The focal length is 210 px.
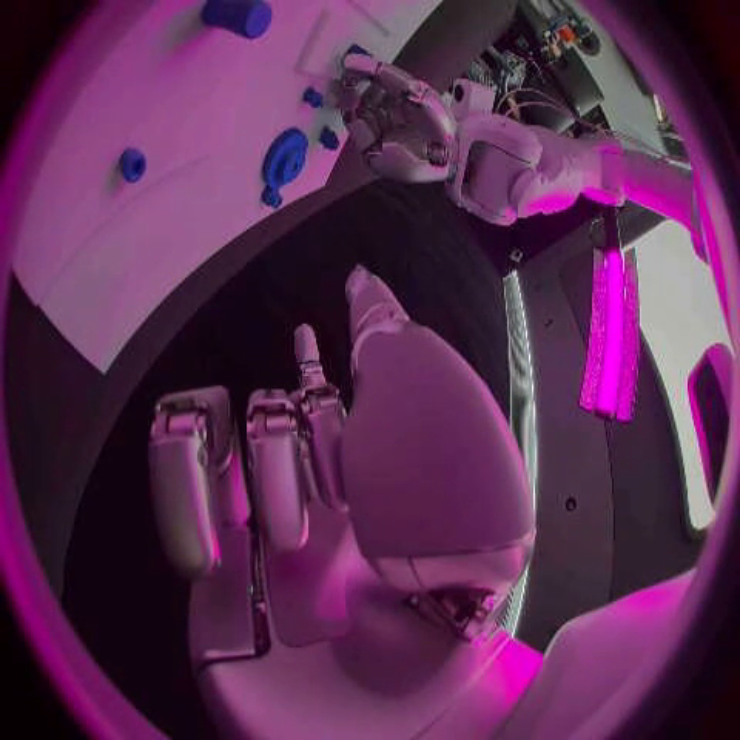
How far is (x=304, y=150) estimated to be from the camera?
0.180m

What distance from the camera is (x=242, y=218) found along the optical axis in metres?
0.197

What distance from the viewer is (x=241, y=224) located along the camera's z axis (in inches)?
7.96

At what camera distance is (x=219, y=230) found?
6.89 inches

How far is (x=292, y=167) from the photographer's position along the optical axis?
0.595ft

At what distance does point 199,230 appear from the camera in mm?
146

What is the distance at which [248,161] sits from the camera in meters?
0.141
